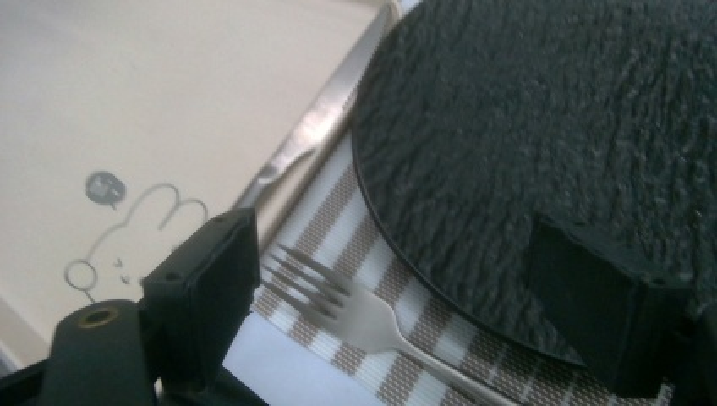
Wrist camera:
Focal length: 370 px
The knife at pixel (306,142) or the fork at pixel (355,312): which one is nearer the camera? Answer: the fork
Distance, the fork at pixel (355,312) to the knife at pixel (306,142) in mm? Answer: 89 millimeters
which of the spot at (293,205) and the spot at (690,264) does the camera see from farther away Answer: the spot at (293,205)
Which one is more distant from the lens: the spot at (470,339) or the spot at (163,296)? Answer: the spot at (470,339)
